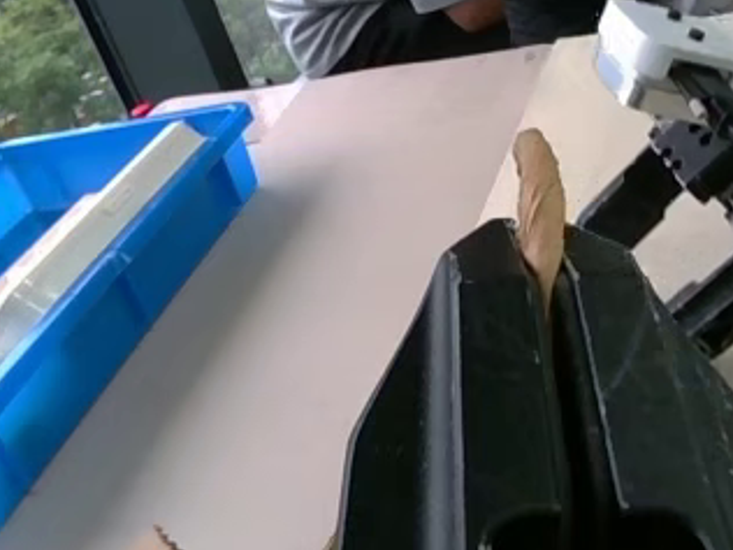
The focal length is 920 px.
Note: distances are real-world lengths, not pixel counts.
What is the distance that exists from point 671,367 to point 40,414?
43.5 cm

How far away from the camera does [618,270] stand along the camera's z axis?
0.259 feet

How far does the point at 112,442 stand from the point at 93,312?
0.072 meters

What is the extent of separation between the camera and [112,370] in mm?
504

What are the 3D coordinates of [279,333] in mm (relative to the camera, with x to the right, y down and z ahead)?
(-44, 30, 489)

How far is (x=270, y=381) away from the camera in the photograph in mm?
459

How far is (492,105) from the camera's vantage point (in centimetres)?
68.0

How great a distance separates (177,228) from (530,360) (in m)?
0.509

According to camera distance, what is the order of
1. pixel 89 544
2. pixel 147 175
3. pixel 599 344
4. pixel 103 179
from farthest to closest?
1. pixel 103 179
2. pixel 147 175
3. pixel 89 544
4. pixel 599 344

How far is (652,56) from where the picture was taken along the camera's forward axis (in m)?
0.283

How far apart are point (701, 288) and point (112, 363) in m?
0.314

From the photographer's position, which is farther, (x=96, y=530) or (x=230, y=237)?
(x=230, y=237)

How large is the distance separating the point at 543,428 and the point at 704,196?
0.270 meters

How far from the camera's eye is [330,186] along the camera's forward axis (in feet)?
1.998

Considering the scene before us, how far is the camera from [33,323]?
0.480 metres

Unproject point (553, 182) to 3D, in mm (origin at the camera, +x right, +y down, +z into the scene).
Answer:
(19, -9, 92)

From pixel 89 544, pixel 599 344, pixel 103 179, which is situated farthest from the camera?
pixel 103 179

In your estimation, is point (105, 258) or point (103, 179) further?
point (103, 179)

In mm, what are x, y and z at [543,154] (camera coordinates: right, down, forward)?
(19, -13, 97)

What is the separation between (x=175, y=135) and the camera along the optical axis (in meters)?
0.581

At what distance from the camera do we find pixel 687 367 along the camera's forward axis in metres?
0.068

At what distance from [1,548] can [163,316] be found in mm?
153

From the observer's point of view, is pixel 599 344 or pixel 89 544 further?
pixel 89 544
